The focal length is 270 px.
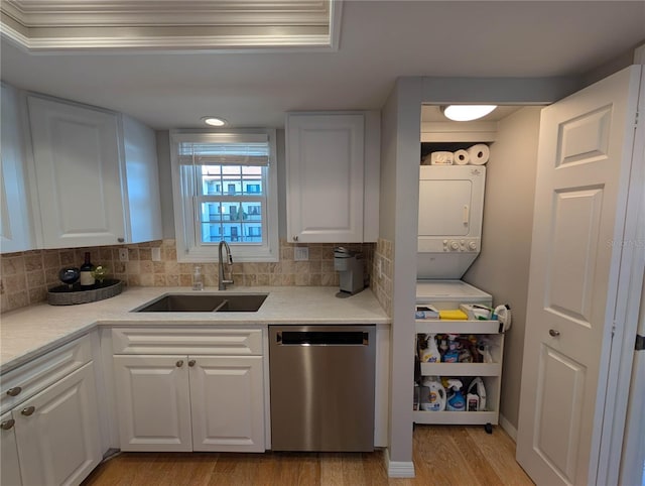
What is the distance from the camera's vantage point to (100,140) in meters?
1.68

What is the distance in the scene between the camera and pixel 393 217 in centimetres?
144

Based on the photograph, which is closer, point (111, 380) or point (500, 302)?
point (111, 380)

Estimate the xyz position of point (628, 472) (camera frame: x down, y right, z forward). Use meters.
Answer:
(0.97, 1.29, 1.14)

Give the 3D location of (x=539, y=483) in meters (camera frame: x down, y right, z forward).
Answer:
(1.28, 1.16, 1.43)

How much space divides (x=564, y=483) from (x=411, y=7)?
6.94ft

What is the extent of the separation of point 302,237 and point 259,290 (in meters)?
0.60

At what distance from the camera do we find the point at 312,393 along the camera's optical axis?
1.56 m

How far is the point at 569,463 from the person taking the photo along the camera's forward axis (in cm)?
125

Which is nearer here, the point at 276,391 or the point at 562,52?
the point at 562,52

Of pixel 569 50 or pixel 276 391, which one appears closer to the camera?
pixel 569 50

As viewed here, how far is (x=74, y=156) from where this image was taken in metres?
1.60

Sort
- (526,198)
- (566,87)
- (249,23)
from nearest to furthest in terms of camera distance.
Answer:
(249,23)
(566,87)
(526,198)

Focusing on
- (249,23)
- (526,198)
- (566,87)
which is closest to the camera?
(249,23)

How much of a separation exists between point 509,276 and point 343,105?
157cm

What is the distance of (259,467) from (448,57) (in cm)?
235

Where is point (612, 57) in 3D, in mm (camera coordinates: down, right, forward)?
(-807, 1265, 1177)

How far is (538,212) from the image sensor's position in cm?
142

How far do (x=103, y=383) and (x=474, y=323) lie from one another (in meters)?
2.28

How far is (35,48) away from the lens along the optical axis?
107 centimetres

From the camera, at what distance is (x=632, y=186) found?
1052 millimetres

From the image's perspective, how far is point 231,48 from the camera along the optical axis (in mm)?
1052

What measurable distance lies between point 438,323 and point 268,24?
1.84 meters
